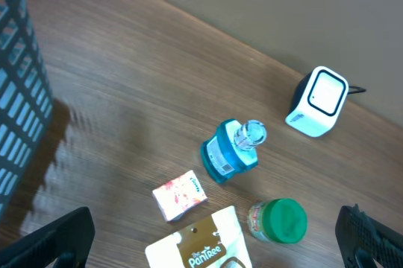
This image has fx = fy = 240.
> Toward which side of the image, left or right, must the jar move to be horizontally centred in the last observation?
Left
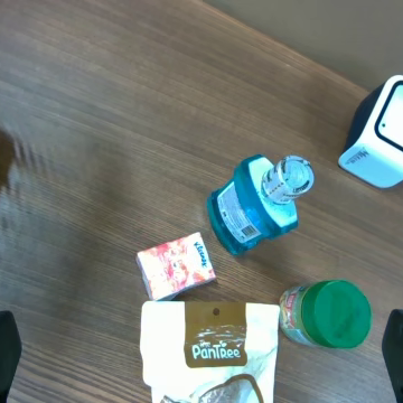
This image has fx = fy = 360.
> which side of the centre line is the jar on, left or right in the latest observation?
Right
